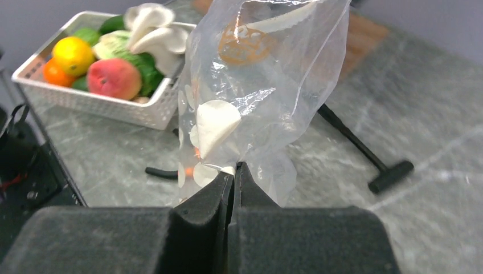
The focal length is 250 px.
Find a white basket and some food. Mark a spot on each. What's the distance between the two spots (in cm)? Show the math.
White basket: at (150, 114), depth ≈ 40.1 cm
Food: at (114, 81), depth ≈ 38.8 cm
Offset in the image plane ≈ 7.3 cm
Depth offset = 40.1 - 38.8 = 1.3 cm
Distance = √(offset in the image plane² + depth offset²) = √(7.3² + 1.3²) = 7.4 cm
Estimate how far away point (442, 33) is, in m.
0.498
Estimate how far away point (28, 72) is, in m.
0.455
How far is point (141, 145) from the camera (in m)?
0.441
